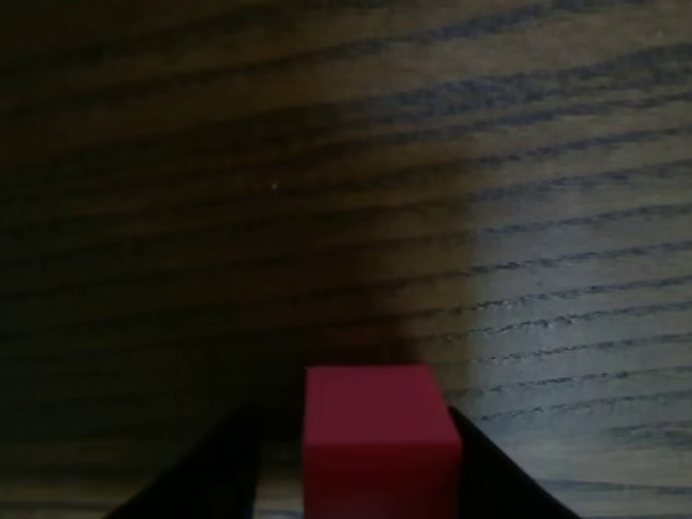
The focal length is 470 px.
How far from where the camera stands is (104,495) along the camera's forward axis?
0.348ft

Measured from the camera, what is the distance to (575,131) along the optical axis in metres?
0.094

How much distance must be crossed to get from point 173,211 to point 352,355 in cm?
4.8

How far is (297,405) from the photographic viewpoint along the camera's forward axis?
103mm

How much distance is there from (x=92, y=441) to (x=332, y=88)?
0.302 ft

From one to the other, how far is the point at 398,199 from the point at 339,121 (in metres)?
0.019

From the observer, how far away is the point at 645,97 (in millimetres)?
93

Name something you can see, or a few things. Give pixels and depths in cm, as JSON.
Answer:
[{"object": "red cube", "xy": [374, 431], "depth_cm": 7.7}]

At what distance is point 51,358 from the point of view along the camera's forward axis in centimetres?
9.8

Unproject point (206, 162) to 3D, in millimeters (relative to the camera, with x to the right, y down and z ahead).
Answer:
(-27, -19, 91)

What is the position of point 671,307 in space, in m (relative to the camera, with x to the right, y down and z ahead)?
(0.071, 0.011, 0.102)

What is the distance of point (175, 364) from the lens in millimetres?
100

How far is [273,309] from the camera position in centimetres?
9.8

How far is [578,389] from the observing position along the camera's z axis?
105mm

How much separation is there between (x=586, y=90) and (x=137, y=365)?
0.108 meters
